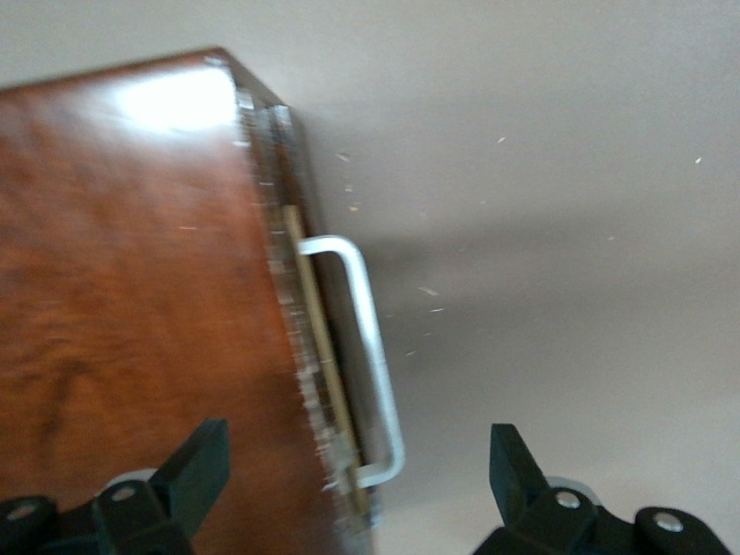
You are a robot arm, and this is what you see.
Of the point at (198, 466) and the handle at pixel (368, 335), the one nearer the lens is the point at (198, 466).
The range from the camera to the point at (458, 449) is 47.5 centimeters.
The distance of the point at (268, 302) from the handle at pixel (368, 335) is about 8.4 centimeters.
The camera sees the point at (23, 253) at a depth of 18.7 centimeters.
